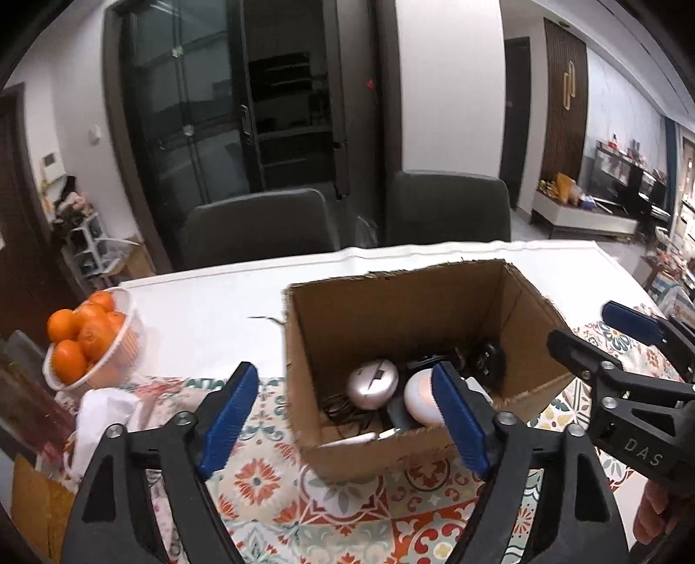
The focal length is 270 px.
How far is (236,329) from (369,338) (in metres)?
0.233

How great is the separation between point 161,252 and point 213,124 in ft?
2.878

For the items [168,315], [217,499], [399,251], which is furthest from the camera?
[399,251]

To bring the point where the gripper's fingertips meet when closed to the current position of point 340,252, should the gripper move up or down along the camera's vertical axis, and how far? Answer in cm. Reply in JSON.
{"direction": "up", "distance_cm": 12.4}

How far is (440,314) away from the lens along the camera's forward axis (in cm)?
28.3

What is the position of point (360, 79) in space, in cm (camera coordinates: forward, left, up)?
(105.7, -8.3, 112.5)

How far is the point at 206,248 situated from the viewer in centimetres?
58.8

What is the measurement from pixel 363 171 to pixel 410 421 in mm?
1437

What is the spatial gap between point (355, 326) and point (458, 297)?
0.115 metres

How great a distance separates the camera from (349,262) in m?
0.522

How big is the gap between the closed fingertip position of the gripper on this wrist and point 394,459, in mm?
102

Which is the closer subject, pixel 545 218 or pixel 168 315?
pixel 168 315

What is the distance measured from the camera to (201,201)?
1324 millimetres

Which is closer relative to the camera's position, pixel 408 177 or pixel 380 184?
pixel 408 177

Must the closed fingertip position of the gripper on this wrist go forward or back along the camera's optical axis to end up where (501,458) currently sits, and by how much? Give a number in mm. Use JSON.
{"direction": "back", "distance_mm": 76}

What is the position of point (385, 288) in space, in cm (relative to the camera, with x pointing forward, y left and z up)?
(24.6, -3.8, 0.6)

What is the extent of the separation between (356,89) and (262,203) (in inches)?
41.08

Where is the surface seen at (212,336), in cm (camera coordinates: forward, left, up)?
(39.5, 21.6, -6.7)

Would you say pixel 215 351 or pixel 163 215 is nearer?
pixel 215 351

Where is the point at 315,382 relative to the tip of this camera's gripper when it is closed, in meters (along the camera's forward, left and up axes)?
(0.181, 0.035, -0.071)

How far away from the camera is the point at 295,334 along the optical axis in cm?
22.0

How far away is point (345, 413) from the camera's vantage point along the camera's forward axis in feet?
0.895

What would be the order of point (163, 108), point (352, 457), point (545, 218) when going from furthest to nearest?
point (545, 218), point (163, 108), point (352, 457)

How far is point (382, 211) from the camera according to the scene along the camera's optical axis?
1.575 m

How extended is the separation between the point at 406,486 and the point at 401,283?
0.684 feet

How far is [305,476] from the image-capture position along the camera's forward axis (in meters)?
0.232

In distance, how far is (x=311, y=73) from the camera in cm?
145.3
